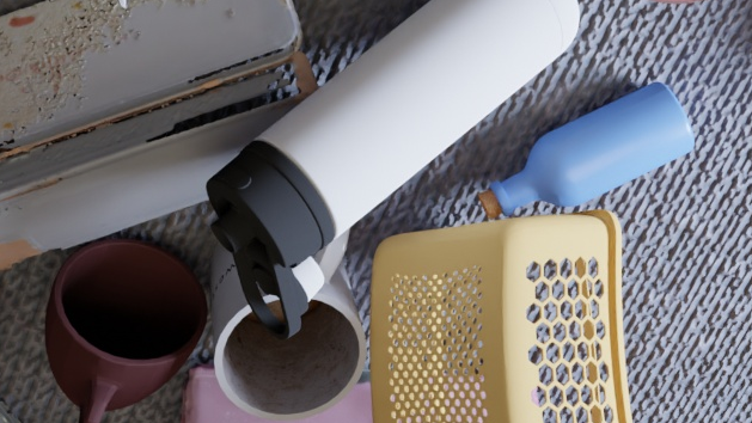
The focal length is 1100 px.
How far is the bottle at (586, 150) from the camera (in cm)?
66.7
